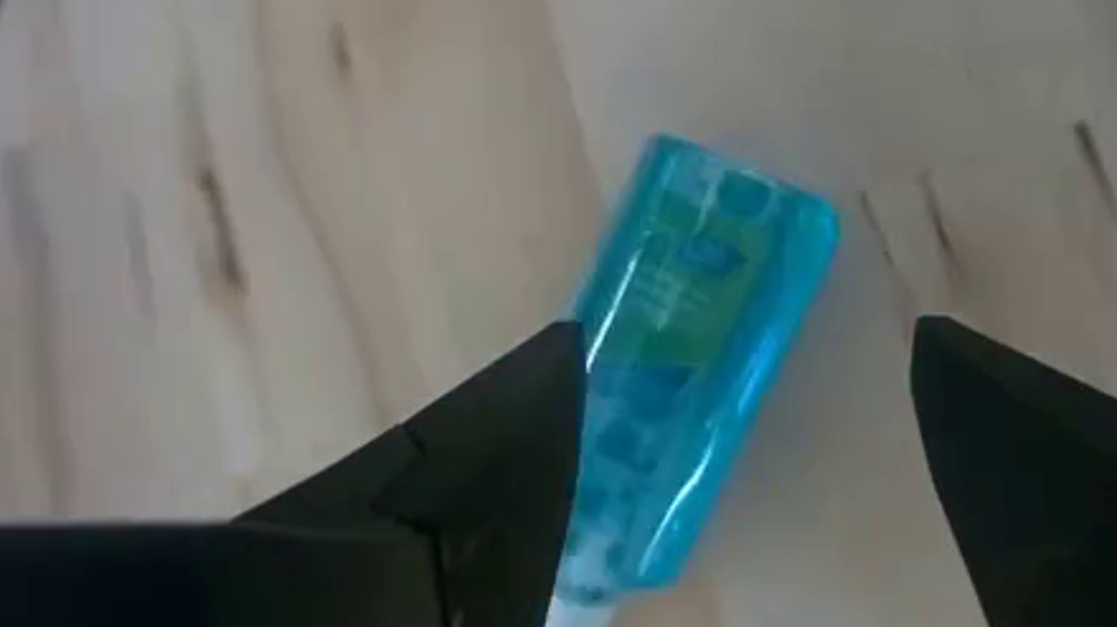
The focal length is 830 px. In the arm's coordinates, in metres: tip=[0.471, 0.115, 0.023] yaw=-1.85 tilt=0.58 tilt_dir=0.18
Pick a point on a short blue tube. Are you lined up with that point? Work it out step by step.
Short blue tube: pixel (691, 328)
Where the gripper would land: (779, 351)
Gap right in the image ≈ -0.013 m
Gap up in the image ≈ 0.004 m
Image right, in the arm's axes = (cos(yaw), sin(yaw)) = (cos(-1.85), sin(-1.85)) = (-0.276, -0.961)
Image up, in the arm's axes = (-sin(yaw), cos(yaw)) = (0.961, -0.276)
Move = gap right × image right + gap up × image up = -0.013 × (-0.276, -0.961) + 0.004 × (0.961, -0.276) = (0.007, 0.011) m
New position = tip + move = (0.471, 0.115) + (0.007, 0.011) = (0.478, 0.126) m
Distance to move = √(0.007² + 0.011²) = 0.013 m
Lined up (within 0.02 m)? 0.013 < 0.02, so yes
